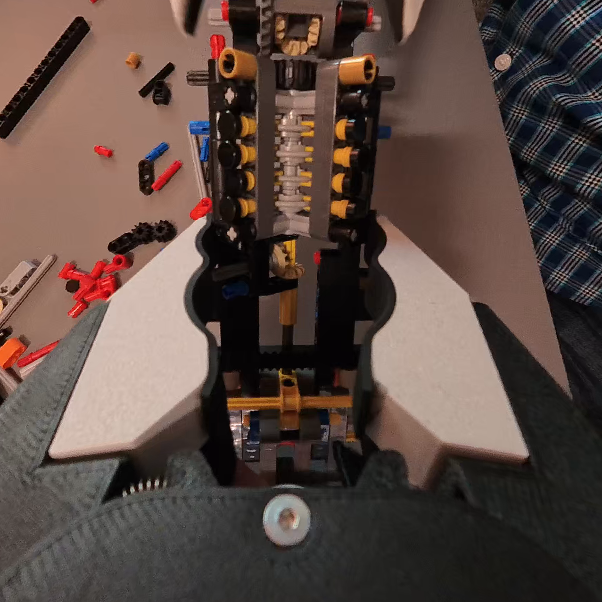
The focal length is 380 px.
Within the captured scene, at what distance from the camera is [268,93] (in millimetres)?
104

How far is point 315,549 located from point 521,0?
0.980ft

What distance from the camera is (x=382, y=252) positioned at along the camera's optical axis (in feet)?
0.36

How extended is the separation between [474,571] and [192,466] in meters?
0.04

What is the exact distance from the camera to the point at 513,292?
0.709 feet

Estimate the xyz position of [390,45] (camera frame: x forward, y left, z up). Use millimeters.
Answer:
(242, -61, 177)

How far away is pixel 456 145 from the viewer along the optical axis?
9.07 inches

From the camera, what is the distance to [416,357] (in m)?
0.08

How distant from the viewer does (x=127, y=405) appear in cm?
6.9

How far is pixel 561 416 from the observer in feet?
0.23

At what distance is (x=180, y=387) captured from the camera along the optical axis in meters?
0.07

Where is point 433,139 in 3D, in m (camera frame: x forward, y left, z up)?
(0.231, -0.084, 0.103)

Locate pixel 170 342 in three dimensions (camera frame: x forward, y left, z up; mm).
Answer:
(81, 28, -8)

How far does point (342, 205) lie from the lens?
0.379 ft
